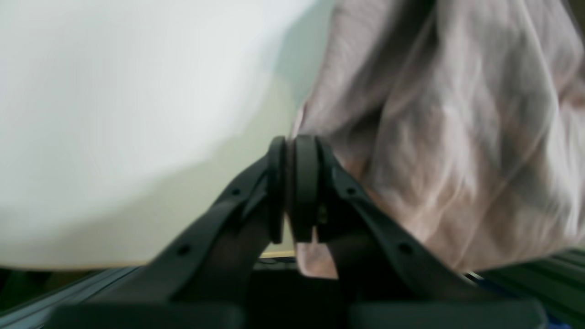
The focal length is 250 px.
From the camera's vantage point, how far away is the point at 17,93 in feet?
0.513

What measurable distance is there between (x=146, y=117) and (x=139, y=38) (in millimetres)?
49

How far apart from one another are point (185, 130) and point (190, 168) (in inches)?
0.93

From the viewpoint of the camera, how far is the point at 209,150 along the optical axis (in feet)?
0.491

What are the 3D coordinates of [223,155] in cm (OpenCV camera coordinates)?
(-4.4, -0.7, 14.9)

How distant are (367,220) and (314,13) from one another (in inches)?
5.16

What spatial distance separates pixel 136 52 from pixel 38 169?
10.0cm

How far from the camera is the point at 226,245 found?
0.225 feet

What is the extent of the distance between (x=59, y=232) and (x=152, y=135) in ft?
0.291

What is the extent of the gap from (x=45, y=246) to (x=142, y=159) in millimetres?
89

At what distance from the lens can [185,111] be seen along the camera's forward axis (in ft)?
0.493

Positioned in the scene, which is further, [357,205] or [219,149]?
[219,149]

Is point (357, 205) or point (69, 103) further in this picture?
point (69, 103)

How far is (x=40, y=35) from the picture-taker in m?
0.155

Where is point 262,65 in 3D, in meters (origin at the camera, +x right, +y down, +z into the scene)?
(-0.021, -0.062, 0.150)

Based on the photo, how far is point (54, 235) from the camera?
0.517 feet

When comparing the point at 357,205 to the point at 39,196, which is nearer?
the point at 357,205

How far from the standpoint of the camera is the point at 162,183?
0.498ft

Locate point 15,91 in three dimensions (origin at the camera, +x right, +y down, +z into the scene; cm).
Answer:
(-18.3, -4.9, 15.7)

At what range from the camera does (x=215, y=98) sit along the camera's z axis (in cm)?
15.0

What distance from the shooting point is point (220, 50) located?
0.150 meters
